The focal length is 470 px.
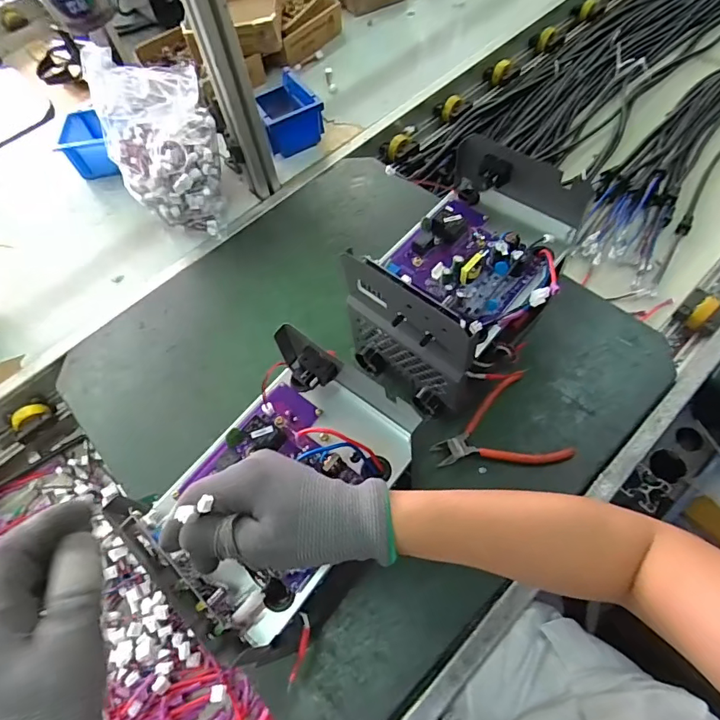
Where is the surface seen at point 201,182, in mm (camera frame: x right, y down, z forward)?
(-231, -259, 690)

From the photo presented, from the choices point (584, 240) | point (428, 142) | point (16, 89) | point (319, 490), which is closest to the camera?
point (319, 490)

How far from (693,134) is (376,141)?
0.592 metres

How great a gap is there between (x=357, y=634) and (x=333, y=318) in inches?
14.30

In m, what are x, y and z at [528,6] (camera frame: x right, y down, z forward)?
(0.387, -0.813, 1.088)

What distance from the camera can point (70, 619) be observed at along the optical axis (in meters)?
0.237

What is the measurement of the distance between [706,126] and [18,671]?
3.966 feet

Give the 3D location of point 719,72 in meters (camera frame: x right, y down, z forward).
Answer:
(0.741, -0.592, 0.975)

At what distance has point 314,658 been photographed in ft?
1.505

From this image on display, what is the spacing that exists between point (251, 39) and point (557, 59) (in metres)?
0.602

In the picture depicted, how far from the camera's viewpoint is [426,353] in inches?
17.92

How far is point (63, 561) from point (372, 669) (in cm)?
31.4

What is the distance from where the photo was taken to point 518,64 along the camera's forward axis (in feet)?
3.046

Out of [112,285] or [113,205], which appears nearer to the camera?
[112,285]

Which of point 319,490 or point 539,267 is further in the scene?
point 539,267

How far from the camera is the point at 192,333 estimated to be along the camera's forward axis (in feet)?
2.158

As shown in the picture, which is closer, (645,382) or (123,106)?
(645,382)

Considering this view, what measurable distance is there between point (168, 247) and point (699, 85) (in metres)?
1.076

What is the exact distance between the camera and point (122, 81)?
647 mm

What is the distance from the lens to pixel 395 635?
45.8cm

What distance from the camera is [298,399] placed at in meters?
0.439

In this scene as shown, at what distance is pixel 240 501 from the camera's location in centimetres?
29.2

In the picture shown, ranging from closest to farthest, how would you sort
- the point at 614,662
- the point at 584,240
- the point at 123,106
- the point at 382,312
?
1. the point at 382,312
2. the point at 614,662
3. the point at 123,106
4. the point at 584,240
